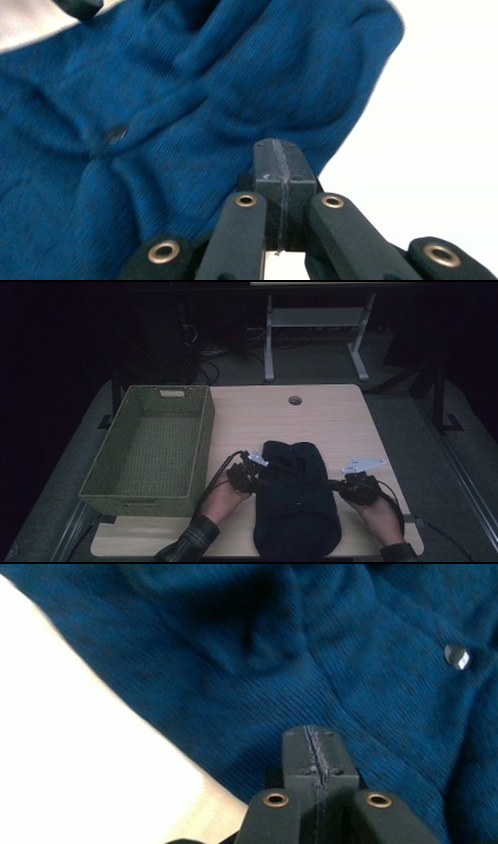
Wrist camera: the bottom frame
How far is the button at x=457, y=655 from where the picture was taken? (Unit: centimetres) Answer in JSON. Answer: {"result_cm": 16.5}
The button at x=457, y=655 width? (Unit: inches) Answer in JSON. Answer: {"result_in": 0.6}
